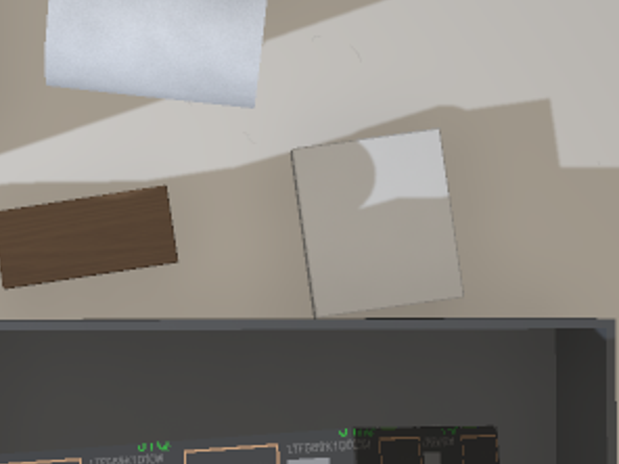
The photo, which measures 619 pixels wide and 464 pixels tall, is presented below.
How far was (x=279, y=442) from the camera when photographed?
1.013 metres

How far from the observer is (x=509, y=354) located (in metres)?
1.282

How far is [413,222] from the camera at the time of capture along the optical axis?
124.8 centimetres

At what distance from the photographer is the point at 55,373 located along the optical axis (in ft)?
4.178

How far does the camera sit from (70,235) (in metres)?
1.256

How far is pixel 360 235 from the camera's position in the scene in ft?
4.092

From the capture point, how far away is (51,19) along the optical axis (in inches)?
33.52

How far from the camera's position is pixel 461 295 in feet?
4.094

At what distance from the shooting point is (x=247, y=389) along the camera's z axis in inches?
50.26
